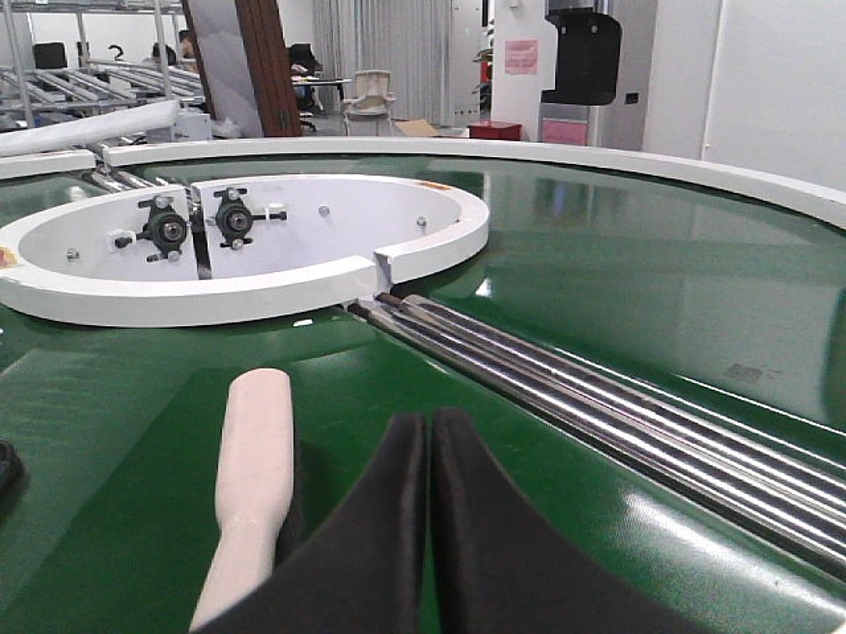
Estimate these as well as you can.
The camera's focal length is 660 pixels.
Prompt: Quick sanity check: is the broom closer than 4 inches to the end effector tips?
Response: no

